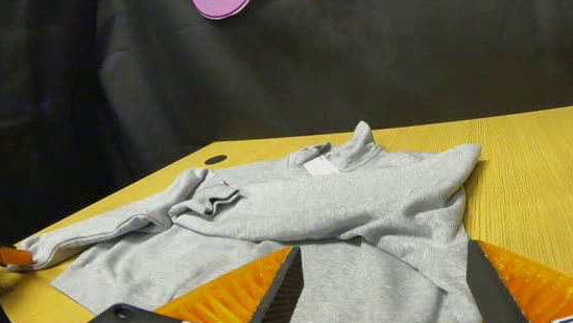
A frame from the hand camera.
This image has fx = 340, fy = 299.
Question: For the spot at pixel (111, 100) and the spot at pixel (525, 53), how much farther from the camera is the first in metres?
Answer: About 0.656 meters.

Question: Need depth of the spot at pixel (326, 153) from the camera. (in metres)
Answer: About 0.582 meters.

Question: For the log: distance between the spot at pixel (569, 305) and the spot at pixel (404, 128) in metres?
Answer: About 0.602 meters.

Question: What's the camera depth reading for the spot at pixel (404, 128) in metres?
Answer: About 0.638 meters.

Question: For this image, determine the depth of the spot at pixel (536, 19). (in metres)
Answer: About 0.427 meters.

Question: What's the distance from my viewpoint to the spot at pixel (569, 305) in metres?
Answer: About 0.071 meters.

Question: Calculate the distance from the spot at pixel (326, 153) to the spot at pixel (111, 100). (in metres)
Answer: About 0.946 meters.

